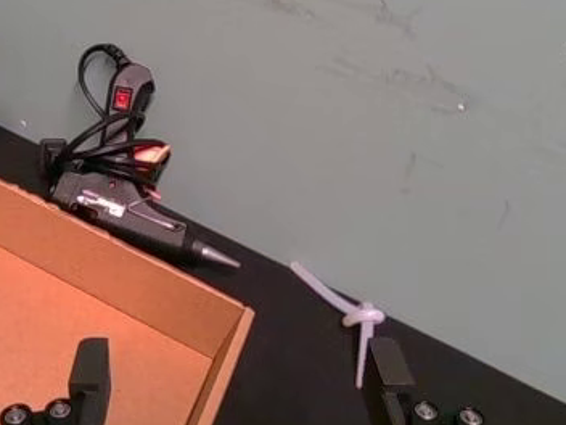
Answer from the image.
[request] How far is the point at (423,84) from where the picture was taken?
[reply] 14.9 inches
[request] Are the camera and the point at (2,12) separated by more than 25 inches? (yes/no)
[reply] No
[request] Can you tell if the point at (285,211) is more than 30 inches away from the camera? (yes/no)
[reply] No
